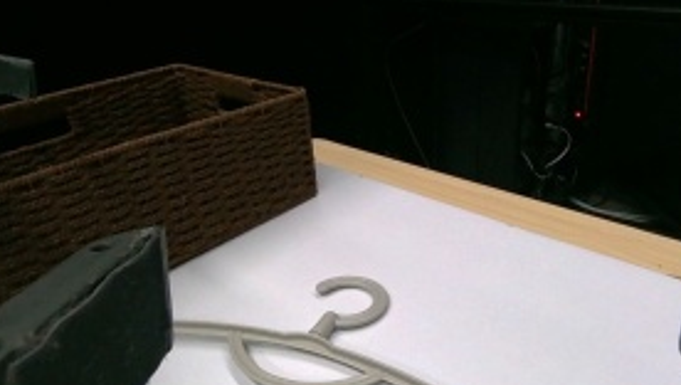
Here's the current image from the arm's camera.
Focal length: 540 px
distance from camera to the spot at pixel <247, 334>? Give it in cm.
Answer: approx. 40.2 centimetres
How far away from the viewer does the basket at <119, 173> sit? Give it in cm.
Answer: approx. 44.2 centimetres
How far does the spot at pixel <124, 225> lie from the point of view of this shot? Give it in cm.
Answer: approx. 45.5 centimetres
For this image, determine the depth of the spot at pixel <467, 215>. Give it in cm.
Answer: approx. 52.5 centimetres
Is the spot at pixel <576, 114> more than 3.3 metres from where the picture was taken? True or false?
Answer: false
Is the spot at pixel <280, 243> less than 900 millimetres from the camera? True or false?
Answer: true
